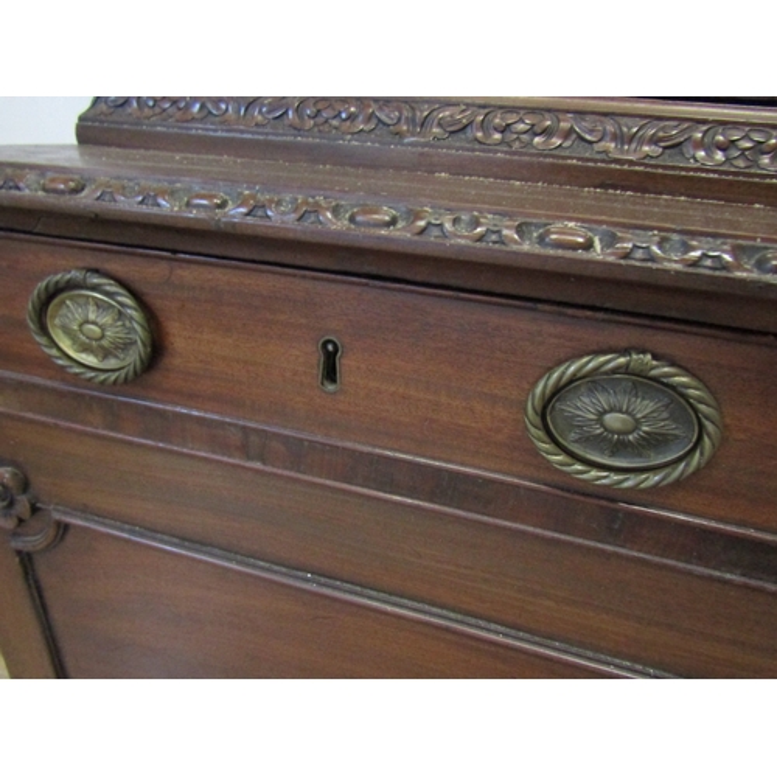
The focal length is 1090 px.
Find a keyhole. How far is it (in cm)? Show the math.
Location: (330, 364)
Endpoints: (330, 337), (330, 392)
Size in pixels = 392 - 337 = 55 px
True size ≈ 2.6 cm
Depth = focal length · true size / size in pixels = 1090 · 2.6 / 55 = 51.5 cm
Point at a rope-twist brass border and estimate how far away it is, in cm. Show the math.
Location: (641, 370)
Endpoints: (527, 406), (721, 428)
Size in pixels = √((721 - 527)² + (428 - 406)²) = 195 px
True size ≈ 8.3 cm
Depth = focal length · true size / size in pixels = 1090 · 8.3 / 195 = 46.4 cm
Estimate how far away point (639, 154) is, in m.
0.540
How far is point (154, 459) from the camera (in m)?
0.581
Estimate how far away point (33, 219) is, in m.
0.523
